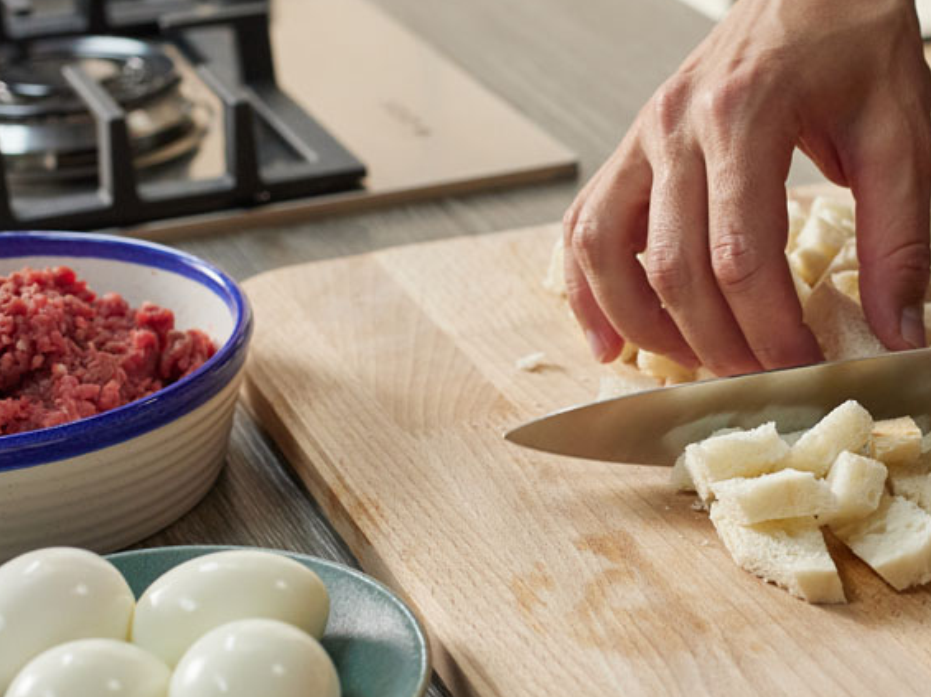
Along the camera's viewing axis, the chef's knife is 87.9 centimetres out.
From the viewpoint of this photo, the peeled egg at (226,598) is 70.7 centimetres away.
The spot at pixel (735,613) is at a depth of 79.1 centimetres.
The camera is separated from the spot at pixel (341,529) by 84.5 centimetres.
